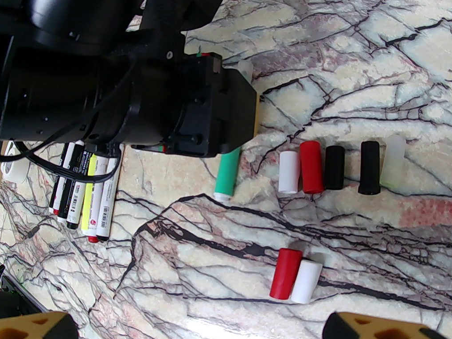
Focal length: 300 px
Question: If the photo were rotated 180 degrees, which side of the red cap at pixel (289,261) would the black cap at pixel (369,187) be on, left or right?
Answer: Left.

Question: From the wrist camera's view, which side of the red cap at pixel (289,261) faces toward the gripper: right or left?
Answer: Left.

